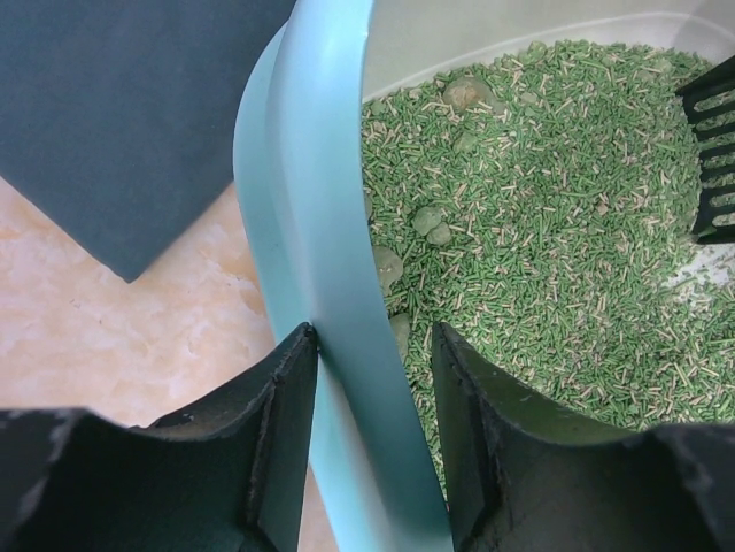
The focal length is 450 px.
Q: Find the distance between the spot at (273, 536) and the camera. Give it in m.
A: About 0.085 m from the camera.
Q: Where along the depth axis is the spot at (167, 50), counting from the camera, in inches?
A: It's 9.0 in away.
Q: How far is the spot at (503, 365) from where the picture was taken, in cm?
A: 25.6 cm or so.
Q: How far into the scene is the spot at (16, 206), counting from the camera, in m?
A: That's 0.257 m.
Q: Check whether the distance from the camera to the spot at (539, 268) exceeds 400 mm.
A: nope
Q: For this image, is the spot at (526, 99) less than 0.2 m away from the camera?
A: nope
